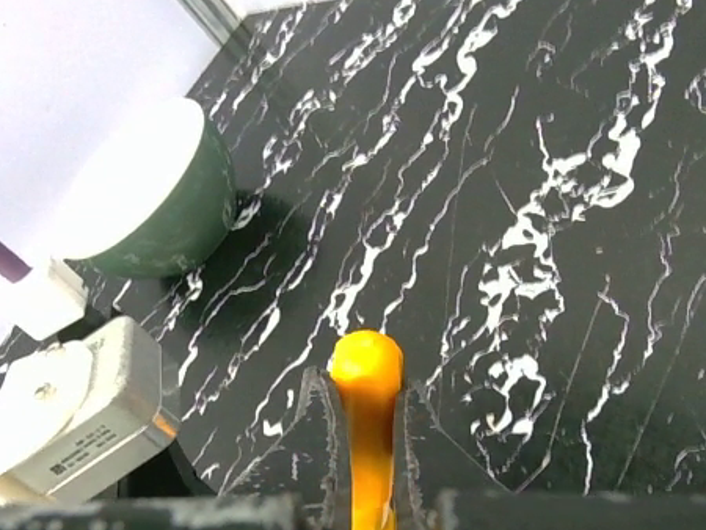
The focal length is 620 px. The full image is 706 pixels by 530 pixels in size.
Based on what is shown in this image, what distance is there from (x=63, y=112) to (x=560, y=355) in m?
0.587

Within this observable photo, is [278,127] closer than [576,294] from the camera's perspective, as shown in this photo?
No

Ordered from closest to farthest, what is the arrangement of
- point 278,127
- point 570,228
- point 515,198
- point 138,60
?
1. point 570,228
2. point 515,198
3. point 278,127
4. point 138,60

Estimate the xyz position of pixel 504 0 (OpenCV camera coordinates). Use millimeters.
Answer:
(116, -200, 476)

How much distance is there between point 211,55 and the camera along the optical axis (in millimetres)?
758

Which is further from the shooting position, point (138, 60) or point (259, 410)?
point (138, 60)

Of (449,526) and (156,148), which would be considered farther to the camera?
(156,148)

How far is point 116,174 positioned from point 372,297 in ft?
0.906

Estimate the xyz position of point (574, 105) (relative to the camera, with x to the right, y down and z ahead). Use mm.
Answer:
(134, -96, 372)

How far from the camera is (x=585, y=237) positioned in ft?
1.027

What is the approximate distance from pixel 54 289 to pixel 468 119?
12.06 inches

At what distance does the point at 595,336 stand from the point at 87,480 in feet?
0.719

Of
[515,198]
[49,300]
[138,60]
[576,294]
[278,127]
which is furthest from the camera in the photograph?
[138,60]

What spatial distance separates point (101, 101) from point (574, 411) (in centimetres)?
61.1

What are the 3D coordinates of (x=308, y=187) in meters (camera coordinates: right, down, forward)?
(-0.033, -0.058, 0.478)

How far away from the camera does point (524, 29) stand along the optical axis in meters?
0.443

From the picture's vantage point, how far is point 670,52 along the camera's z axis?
13.93 inches

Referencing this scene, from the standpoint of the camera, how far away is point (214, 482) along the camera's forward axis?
1.177 ft

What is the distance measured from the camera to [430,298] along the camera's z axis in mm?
348

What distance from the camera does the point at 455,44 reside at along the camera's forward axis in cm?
47.9

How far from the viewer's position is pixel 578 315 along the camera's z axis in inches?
11.39

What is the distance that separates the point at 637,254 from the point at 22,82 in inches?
23.82

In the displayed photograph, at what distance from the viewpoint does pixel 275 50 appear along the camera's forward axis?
25.70 inches
